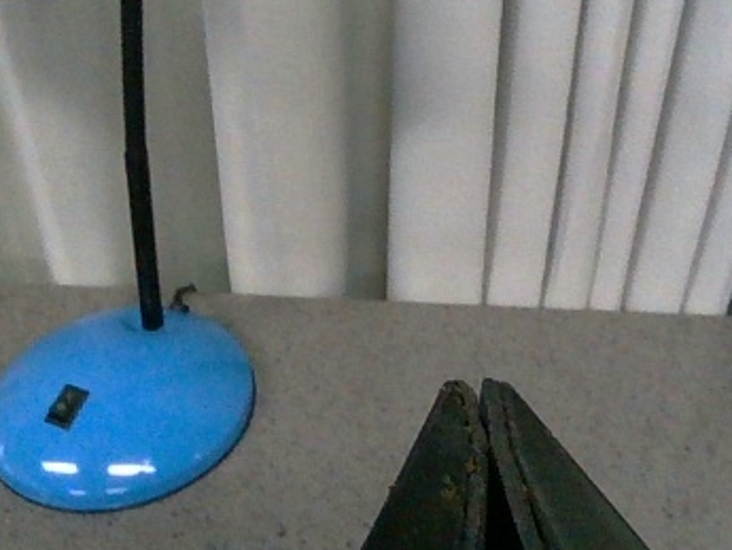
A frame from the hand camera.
Which one is more distant from the lens: the surface at x=569, y=319 or the surface at x=138, y=483?
surface at x=569, y=319
Looking at this photo, is the surface at x=18, y=105 or the surface at x=342, y=519 farther from where the picture was taken?
surface at x=18, y=105
Please estimate how far the surface at x=376, y=236 lies from the surface at x=569, y=319. (Unit: centimeters)
13.1
How far does the camera sit from the surface at x=49, y=480? (Unit: centimeters)
40.6
